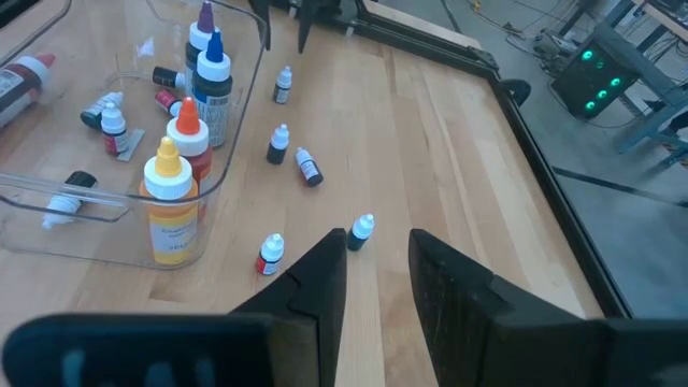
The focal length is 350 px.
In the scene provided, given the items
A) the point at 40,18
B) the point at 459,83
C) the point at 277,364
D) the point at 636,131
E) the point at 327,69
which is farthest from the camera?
the point at 636,131

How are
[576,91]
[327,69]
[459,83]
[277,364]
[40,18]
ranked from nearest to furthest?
[277,364]
[40,18]
[327,69]
[459,83]
[576,91]

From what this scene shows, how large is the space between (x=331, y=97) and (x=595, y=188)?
258.3cm

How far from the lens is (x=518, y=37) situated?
3.937m

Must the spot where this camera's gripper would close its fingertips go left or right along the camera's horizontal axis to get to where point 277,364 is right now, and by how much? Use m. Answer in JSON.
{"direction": "left", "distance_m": 0.018}

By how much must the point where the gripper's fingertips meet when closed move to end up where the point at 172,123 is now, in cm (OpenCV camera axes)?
(-12.4, -6.5, 12.1)

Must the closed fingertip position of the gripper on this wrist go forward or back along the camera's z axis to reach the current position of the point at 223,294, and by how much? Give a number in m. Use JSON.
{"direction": "forward", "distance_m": 0.162}

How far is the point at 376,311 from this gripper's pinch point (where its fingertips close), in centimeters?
21.6

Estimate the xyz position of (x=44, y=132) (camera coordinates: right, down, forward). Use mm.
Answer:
(-265, -53, 306)

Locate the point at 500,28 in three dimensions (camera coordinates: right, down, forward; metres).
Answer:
(1.770, -1.861, 3.926)

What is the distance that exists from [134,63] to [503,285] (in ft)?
1.509

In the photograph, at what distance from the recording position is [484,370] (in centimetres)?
6.2

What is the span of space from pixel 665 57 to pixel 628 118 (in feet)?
1.869

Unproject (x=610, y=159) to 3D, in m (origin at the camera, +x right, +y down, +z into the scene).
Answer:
(2.128, -0.265, 2.766)

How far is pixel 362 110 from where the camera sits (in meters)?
0.497

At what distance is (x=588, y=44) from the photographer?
3134 millimetres

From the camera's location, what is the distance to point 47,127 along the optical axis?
12.21 inches

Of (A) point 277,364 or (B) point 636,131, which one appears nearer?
(A) point 277,364

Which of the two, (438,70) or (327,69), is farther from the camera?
(438,70)

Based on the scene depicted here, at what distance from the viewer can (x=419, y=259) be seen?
0.305ft

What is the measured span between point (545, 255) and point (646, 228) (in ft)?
8.347

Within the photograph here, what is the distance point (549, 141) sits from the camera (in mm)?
2610

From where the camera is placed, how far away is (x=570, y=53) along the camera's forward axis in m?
3.490

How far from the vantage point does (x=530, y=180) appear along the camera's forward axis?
532 mm

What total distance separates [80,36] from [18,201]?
23.9cm

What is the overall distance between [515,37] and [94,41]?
4610mm

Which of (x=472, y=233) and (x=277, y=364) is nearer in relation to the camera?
(x=277, y=364)
